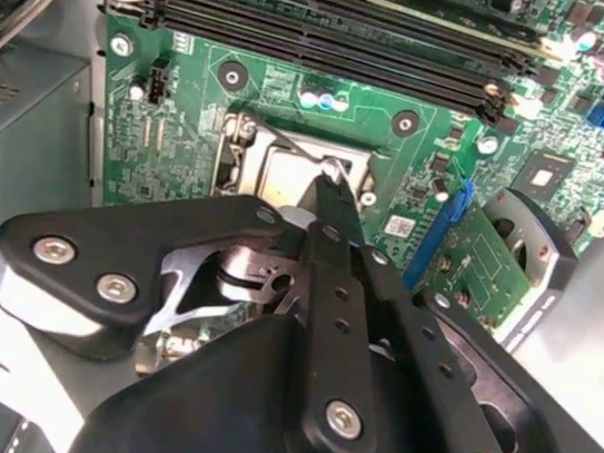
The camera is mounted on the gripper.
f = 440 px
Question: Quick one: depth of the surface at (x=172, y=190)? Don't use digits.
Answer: Twenty-one centimetres

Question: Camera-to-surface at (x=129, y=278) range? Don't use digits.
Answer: Seven centimetres

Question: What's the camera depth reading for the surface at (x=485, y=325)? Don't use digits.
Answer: Seventeen centimetres

